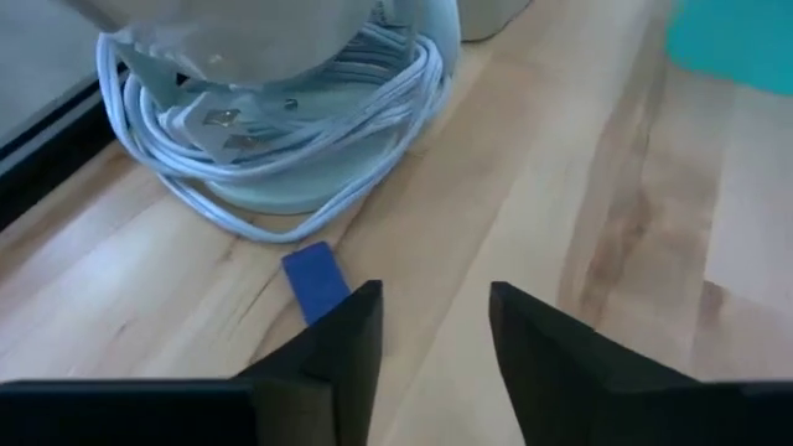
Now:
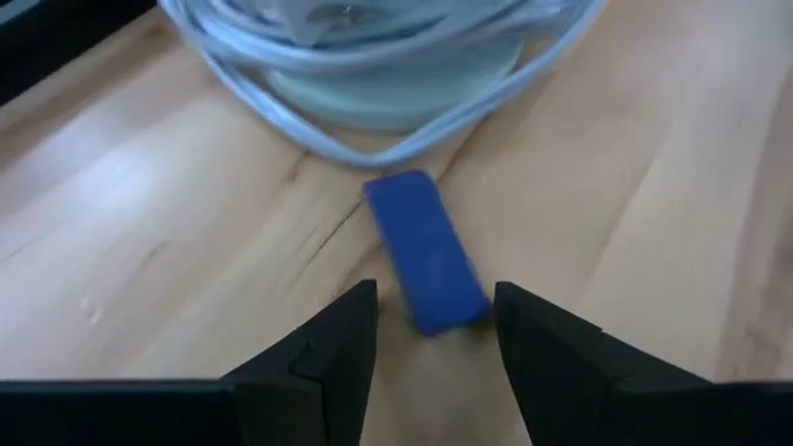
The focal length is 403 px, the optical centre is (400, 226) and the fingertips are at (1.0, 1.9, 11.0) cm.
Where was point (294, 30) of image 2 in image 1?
[214, 156]
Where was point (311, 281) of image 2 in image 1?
[242, 334]
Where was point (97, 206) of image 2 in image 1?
[79, 295]
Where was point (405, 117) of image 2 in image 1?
[308, 201]
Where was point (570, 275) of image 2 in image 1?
[436, 306]
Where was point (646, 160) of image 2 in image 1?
[494, 209]
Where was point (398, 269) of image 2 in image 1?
[305, 319]
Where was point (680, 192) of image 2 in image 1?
[519, 232]
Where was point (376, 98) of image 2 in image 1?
[284, 192]
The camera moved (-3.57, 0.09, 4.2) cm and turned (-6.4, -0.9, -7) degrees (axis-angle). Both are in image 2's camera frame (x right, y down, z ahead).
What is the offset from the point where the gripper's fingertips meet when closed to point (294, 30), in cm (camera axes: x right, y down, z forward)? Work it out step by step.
Match in image 1: (214, 156)
Lens distortion: small
Without the rotation = (214, 156) rotated by (6.4, 0.9, 7) degrees = (229, 87)
Disparity in x = 229 - 294 = -65 px
Pixels from centre = 229 - 400 = -171 px
Depth = (focal length · move right - pixels from centre · move ahead) / disparity = (403 · (-3.57) - (-171) · 4.2) / (-65) = (-1438.71 - (-718.2)) / (-65) = -720.51 / (-65) = 11.1 cm
Right of the camera = (x - centre x) · depth / focal length = (294 - 400) · 11.1 / 403 = -2.9 cm
Down from the camera = (y - centre y) · depth / focal length = (30 - 226) · 11.1 / 403 = -5.4 cm
From the fingertips = (right, down, depth) - fingertips = (-2.9, -5.4, 11.1) - (1.0, 1.9, 11.0) = (-3.9, -7.3, 0.1) cm
Between the fingers? no
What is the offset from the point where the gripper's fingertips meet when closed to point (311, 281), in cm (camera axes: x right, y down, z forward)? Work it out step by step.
Match in image 1: (242, 334)
Lens distortion: small
Without the rotation = (242, 334) rotated by (6.4, 0.9, 7) degrees = (243, 268)
Disparity in x = 243 - 311 = -68 px
Pixels from centre = 243 - 400 = -157 px
Depth = (focal length · move right - pixels from centre · move ahead) / disparity = (403 · (-3.57) - (-157) · 4.2) / (-68) = (-1438.71 - (-659.4)) / (-68) = -779.31 / (-68) = 11.5 cm
Right of the camera = (x - centre x) · depth / focal length = (311 - 400) · 11.5 / 403 = -2.5 cm
Down from the camera = (y - centre y) · depth / focal length = (281 - 226) · 11.5 / 403 = 1.6 cm
From the fingertips = (right, down, depth) - fingertips = (-2.5, 1.6, 11.5) - (1.0, 1.9, 11.0) = (-3.5, -0.3, 0.5) cm
Between the fingers? maybe
